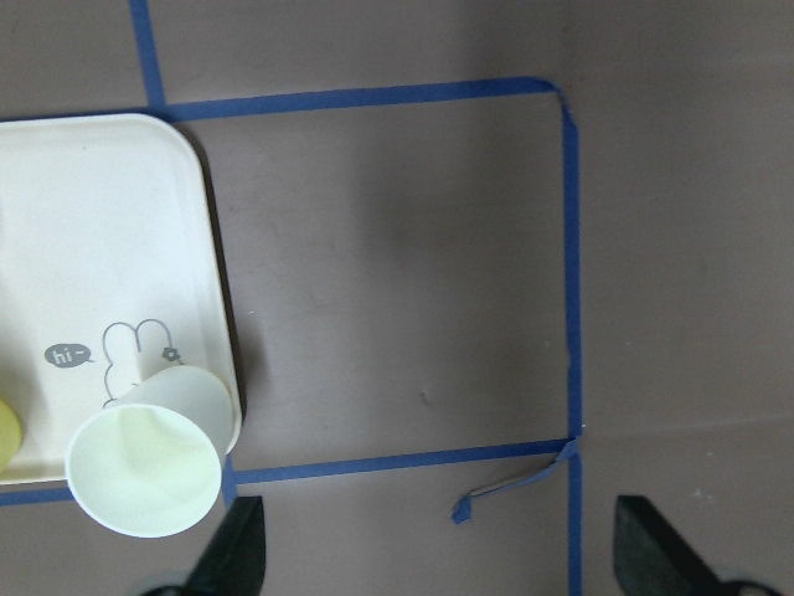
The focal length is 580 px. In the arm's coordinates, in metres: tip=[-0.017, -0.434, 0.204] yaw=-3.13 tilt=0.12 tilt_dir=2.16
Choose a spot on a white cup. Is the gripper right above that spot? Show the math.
White cup: pixel (144, 460)
Going straight down, the gripper lands at: (400, 320)
Offset right in the image ≈ -0.160 m
Offset up in the image ≈ -0.075 m
Image right, in the arm's axes = (cos(yaw), sin(yaw)) = (cos(-3.13), sin(-3.13)) = (-1.000, -0.012)
Image up, in the arm's axes = (-sin(yaw), cos(yaw)) = (0.012, -1.000)
Move = offset right × image right + offset up × image up = -0.160 × (-1.000, -0.012) + (-0.075) × (0.012, -1.000) = (0.159, 0.077) m
Goal = tip + move = (-0.017, -0.434) + (0.159, 0.077) = (0.142, -0.357) m
Distance to move = √(0.159² + 0.077²) = 0.177 m
Lined up (within 0.02 m)? 0.177 ≥ 0.02, so no
